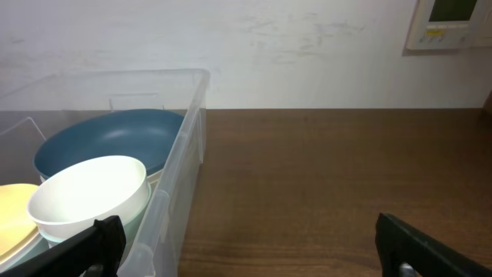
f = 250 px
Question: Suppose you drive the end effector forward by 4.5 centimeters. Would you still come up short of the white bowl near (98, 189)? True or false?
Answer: true

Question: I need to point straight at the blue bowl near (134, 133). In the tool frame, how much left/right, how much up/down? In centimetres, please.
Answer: left by 19.2, down by 10.1

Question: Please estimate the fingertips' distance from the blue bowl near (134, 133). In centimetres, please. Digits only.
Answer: 38.7

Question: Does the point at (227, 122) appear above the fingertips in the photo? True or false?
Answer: true

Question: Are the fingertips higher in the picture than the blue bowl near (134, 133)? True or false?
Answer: false

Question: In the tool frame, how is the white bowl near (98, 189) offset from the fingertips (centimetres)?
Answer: left by 12.2, down by 5.4, forward by 9.7

